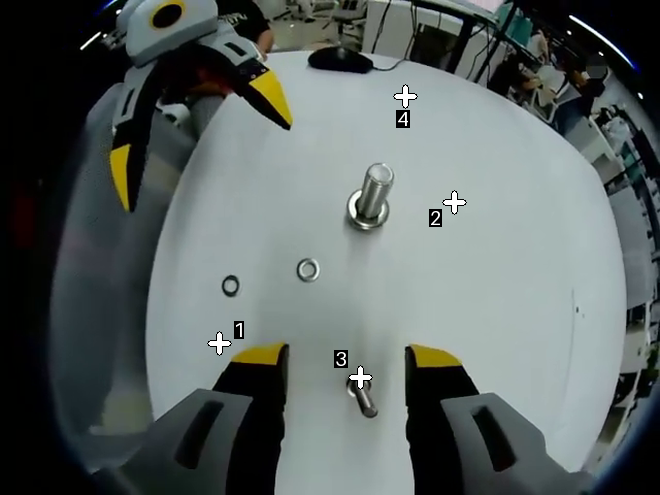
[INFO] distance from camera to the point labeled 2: 8.0 inches.
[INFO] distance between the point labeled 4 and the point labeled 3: 14.0 inches.
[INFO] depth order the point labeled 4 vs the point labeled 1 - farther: The point labeled 4.
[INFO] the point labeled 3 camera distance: 6.1 inches.
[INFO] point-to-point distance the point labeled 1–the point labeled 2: 10.5 inches.
